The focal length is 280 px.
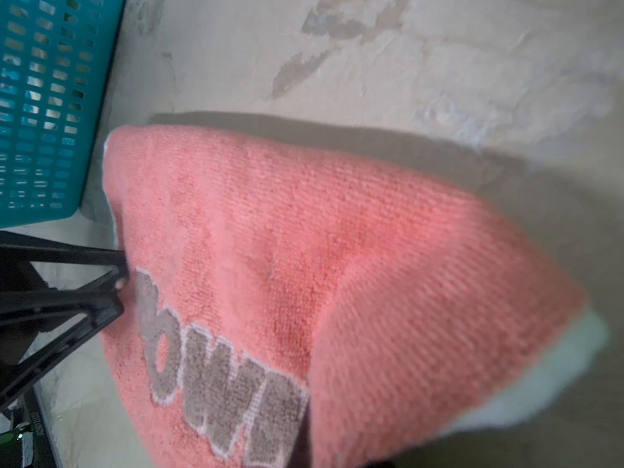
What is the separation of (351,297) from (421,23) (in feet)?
0.27

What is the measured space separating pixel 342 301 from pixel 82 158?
0.33 metres

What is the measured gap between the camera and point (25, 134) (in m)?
0.26

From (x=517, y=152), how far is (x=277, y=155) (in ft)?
0.25

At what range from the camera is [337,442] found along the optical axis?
0.208ft

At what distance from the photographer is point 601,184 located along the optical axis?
58 millimetres

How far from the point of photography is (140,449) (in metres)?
0.21

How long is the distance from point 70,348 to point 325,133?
6.83 inches

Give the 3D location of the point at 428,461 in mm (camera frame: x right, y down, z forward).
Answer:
(34, 62, 81)

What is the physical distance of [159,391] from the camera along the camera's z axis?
0.518 ft

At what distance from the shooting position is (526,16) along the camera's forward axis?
6.9 cm

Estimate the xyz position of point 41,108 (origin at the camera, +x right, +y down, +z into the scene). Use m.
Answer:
(-0.225, -0.099, 0.259)

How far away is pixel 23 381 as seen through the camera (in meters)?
0.16

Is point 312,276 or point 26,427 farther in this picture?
point 26,427

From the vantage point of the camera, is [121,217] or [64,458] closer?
[121,217]

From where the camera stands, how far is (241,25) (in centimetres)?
14.9

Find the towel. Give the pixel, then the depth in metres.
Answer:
(288, 243), 0.099 metres

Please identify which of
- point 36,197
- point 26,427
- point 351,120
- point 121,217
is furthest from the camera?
point 26,427
